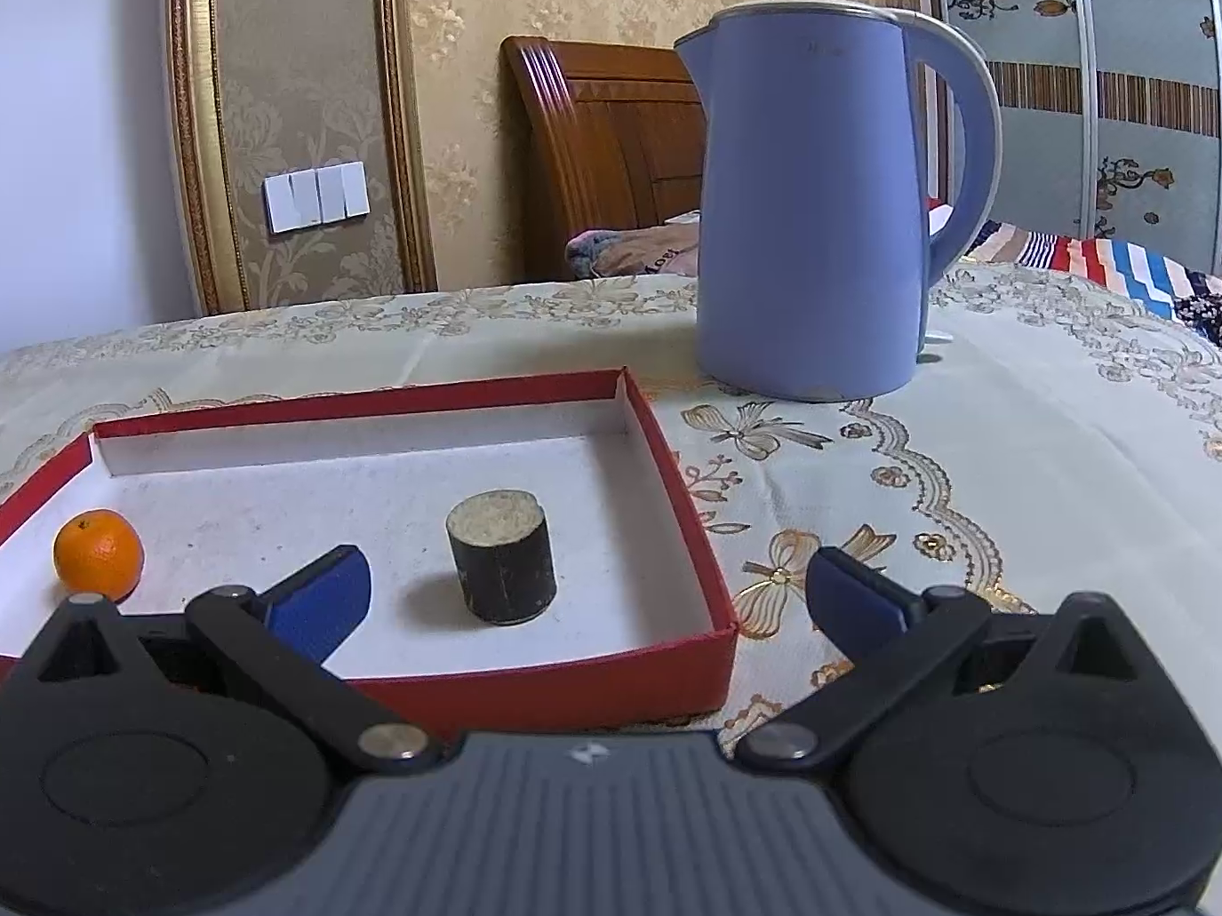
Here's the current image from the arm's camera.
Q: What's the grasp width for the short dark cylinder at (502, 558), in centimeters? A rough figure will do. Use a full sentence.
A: The true width of the short dark cylinder at (502, 558) is 3 cm.
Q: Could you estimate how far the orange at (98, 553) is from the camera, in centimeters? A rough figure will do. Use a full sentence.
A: In camera coordinates, the orange at (98, 553) has a depth of 21 cm.
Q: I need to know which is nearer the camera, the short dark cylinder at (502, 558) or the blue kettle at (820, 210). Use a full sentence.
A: Weighing the short dark cylinder at (502, 558) against the blue kettle at (820, 210) for camera distance, the nearer is the short dark cylinder.
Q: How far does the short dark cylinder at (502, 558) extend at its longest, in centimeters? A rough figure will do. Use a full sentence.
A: In the real world, the longest dimension of the short dark cylinder at (502, 558) is about 5 cm.
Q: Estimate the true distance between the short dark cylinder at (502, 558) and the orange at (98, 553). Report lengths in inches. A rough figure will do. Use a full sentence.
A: Going straight from the short dark cylinder at (502, 558) to the orange at (98, 553) covers 7 in.
